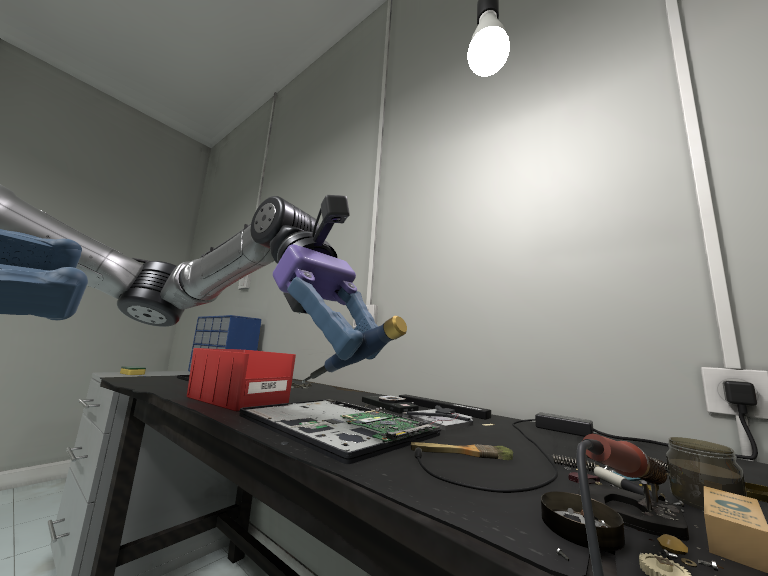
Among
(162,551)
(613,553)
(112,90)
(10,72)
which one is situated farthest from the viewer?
(112,90)

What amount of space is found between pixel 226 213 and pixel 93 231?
2.846 ft

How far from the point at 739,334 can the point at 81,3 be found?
2.964 metres

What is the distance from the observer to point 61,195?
1953mm

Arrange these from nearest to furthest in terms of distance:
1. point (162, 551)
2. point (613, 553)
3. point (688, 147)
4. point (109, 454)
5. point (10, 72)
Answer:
1. point (613, 553)
2. point (688, 147)
3. point (109, 454)
4. point (162, 551)
5. point (10, 72)

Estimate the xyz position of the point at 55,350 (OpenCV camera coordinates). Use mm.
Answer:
(-2069, 394, 1880)

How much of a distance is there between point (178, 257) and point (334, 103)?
71.49 inches

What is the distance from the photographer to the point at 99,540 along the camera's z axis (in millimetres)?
953

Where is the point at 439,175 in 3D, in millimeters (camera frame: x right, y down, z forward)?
(200, -406, 1076)

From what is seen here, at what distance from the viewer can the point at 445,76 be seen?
1.150 m

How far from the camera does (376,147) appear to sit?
1317 millimetres

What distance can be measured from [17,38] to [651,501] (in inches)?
132.83

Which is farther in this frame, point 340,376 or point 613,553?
point 340,376

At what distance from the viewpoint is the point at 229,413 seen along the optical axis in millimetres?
630

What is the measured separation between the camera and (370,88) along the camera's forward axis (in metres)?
1.427

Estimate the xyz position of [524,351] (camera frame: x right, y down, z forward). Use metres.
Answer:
(0.373, 0.168, 0.791)

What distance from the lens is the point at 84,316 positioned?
78.48 inches

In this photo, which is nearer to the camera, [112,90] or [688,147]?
[688,147]

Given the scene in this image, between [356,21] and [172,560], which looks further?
[356,21]

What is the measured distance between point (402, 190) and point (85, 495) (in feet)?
5.173

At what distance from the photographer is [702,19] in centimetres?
69.6

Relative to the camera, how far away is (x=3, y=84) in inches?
70.78

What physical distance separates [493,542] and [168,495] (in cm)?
146.2
